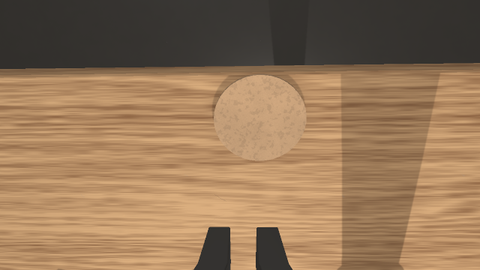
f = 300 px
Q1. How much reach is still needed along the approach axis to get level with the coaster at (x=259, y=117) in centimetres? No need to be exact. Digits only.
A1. 16

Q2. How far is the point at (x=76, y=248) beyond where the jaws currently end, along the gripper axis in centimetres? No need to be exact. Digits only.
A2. 17

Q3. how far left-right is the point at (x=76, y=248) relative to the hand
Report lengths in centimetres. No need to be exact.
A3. 20 left

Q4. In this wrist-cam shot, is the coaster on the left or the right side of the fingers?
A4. right

